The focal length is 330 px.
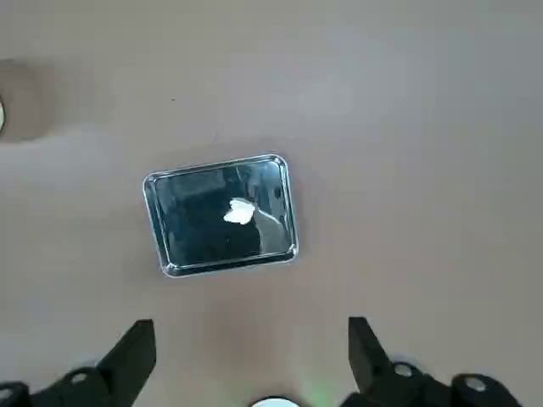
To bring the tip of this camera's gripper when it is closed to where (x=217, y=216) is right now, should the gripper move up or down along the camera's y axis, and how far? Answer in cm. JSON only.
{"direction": "up", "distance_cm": 3.3}

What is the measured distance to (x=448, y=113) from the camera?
583 millimetres

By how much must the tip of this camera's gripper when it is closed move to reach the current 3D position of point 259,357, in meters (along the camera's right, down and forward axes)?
(-0.020, 0.265, 0.529)

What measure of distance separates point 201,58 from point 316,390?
0.701 m

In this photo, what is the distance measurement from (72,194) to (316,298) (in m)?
0.512

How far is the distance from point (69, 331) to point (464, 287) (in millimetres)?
811

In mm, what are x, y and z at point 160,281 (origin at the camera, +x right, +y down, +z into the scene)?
(-222, 153, 651)

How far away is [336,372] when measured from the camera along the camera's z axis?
2.269 ft

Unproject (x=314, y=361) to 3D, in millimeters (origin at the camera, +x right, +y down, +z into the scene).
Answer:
(88, 329, 686)

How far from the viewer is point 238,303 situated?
66.0 cm

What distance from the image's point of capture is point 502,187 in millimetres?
609

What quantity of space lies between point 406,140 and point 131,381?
0.586 m

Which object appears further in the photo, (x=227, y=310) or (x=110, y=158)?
(x=227, y=310)

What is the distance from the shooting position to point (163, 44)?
0.562m

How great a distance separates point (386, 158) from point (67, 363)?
2.543ft

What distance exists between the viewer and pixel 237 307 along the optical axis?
26.05 inches

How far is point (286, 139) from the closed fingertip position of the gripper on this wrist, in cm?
47.3

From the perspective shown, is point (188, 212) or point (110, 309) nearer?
point (188, 212)

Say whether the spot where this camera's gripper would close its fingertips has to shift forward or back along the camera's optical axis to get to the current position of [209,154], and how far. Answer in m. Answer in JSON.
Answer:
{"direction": "forward", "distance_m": 0.445}

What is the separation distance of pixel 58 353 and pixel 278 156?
2.025 feet

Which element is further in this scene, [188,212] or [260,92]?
[188,212]

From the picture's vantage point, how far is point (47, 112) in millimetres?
587

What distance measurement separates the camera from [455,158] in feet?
1.964

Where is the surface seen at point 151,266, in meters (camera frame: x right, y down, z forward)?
(-0.239, 0.122, 0.645)

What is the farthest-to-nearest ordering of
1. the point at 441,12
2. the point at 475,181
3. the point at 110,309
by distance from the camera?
the point at 110,309, the point at 475,181, the point at 441,12

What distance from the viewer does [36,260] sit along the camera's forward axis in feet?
2.114

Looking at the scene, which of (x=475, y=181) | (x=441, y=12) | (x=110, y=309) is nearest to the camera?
(x=441, y=12)
